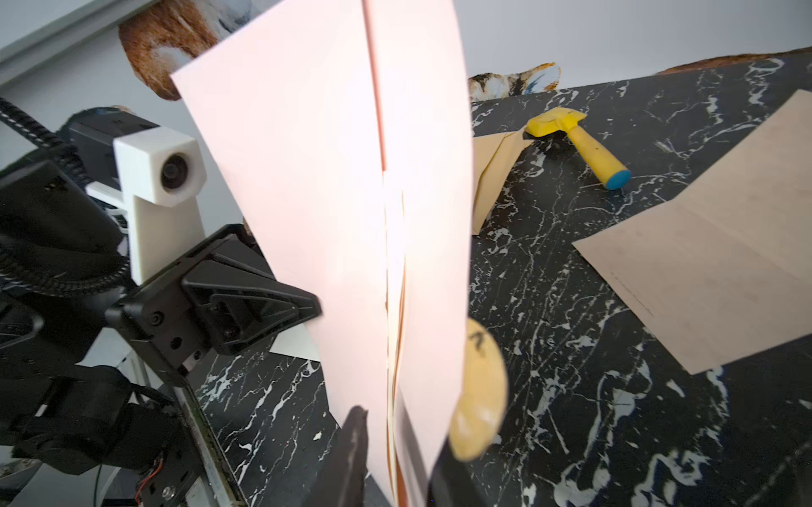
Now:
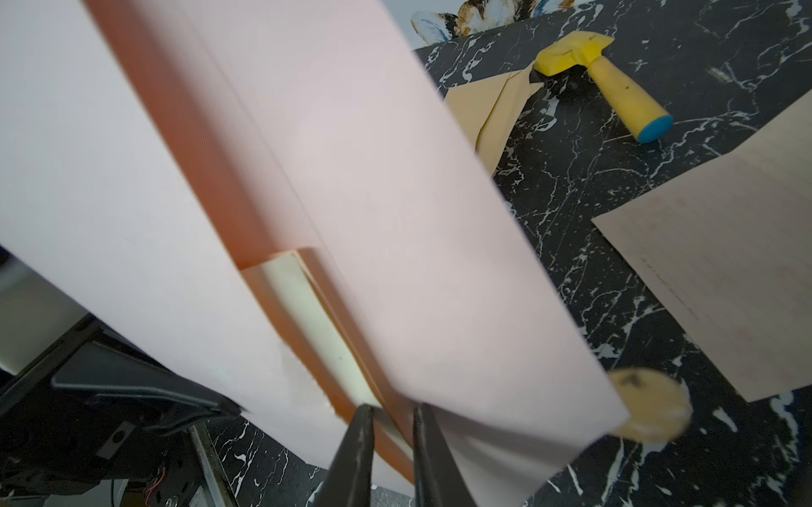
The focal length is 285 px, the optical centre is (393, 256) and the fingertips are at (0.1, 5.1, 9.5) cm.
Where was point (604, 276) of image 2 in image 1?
[582, 285]
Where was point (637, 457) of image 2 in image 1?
[611, 420]
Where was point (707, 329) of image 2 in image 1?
[660, 323]
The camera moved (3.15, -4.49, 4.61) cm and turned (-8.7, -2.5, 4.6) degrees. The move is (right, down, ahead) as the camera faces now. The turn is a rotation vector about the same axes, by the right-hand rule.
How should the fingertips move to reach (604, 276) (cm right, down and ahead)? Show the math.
Same point in image 1: (582, 285)
Lens distortion: small
Corrected for the turn = (582, 285) rotated by (8.7, 2.5, -4.6) degrees = (601, 226)
Parallax in y = 226 - 276 = -50 px
Pixels from centre = 226 - 256 = -30 px
Depth = (focal length * move down - pixels from centre * move ahead) / parallax = (285 * (-4.49) - (-30) * 4.61) / (-50) = (-1279.65 - (-138.3)) / (-50) = -1141.35 / (-50) = 22.8 cm
Right of the camera = (x - centre x) * depth / focal length = (604 - 393) * 22.8 / 285 = 16.9 cm
Down from the camera = (y - centre y) * depth / focal length = (276 - 256) * 22.8 / 285 = 1.6 cm
From the fingertips = (right, down, depth) - fingertips = (16.9, 1.6, 22.8) - (0.1, 5.1, 9.5) = (16.8, -3.5, 13.3) cm
Between the fingers? no
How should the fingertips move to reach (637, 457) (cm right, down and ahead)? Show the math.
Same point in image 1: (611, 420)
Lens distortion: small
Corrected for the turn = (611, 420) rotated by (8.7, 2.5, -4.6) degrees = (626, 354)
Parallax in y = 354 - 457 = -103 px
Pixels from centre = 354 - 256 = 98 px
Depth = (focal length * move down - pixels from centre * move ahead) / parallax = (285 * (-4.49) - 98 * 4.61) / (-103) = (-1279.65 - 451.78) / (-103) = -1731.43 / (-103) = 16.8 cm
Right of the camera ~ 14.5 cm
Down from the camera ~ 11.1 cm
From the fingertips = (right, down, depth) - fingertips = (14.5, 11.1, 16.8) - (0.1, 5.1, 9.5) = (14.4, 6.0, 7.3) cm
Between the fingers? no
